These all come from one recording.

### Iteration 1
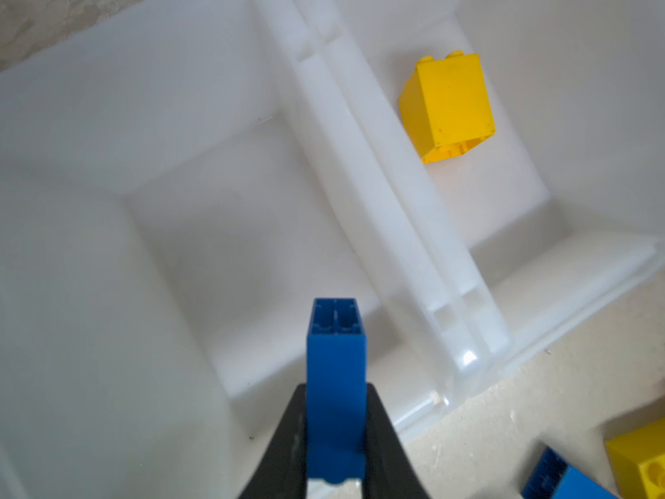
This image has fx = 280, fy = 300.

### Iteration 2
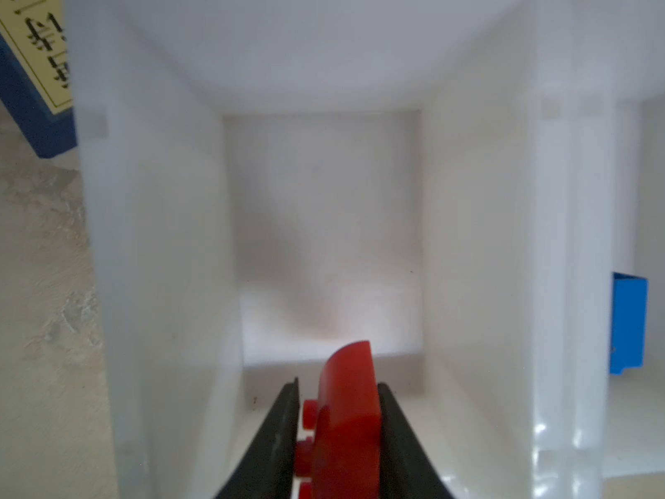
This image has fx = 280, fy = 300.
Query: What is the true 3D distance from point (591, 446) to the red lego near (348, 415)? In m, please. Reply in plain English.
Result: I'd say 0.07 metres.
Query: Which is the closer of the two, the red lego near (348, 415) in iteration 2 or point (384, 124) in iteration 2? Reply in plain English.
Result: The red lego near (348, 415) in iteration 2, by the look of it.
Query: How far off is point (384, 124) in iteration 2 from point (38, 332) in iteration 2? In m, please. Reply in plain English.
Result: Around 0.20 metres, point to point.
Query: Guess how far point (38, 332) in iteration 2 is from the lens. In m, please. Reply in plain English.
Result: Roughly 0.15 metres.
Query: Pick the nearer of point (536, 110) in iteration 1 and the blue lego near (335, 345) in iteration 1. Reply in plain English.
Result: The blue lego near (335, 345) in iteration 1 is closer.
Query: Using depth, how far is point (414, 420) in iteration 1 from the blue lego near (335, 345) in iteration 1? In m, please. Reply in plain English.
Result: It's about 0.08 metres.
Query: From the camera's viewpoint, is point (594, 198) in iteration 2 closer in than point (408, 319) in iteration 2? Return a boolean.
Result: true
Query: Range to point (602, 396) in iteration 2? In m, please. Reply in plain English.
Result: Depth: 0.07 metres.
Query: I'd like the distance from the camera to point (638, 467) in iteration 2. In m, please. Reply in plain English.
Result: Looks like 0.12 metres.
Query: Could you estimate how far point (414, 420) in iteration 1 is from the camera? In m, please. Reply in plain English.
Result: Roughly 0.12 metres.
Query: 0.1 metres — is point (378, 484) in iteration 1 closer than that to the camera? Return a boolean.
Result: true
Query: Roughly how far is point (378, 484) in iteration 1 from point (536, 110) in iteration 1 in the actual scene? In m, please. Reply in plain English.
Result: About 0.19 metres, straight-line.
